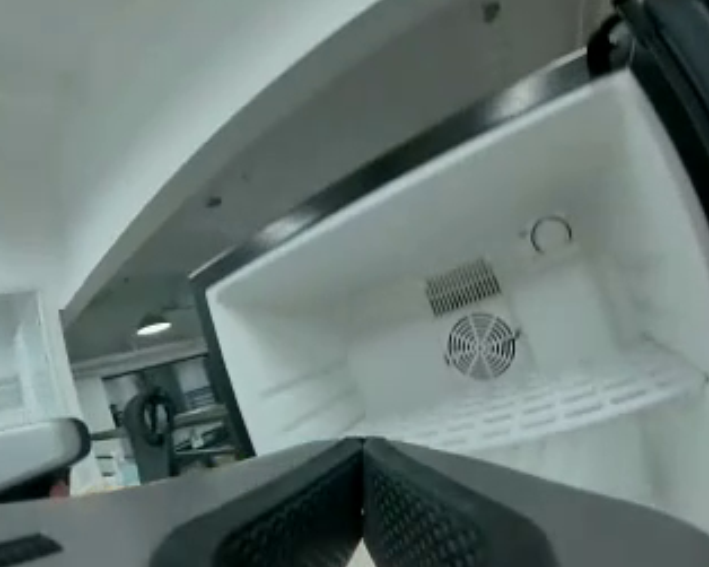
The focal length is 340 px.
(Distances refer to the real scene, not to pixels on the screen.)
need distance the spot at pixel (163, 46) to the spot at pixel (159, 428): around 1.97 metres
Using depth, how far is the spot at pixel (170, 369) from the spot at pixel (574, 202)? around 5.22 metres
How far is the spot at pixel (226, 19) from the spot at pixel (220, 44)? around 0.13 metres
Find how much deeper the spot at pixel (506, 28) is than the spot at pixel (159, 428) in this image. around 1.42 metres
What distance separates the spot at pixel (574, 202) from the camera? around 0.32 metres
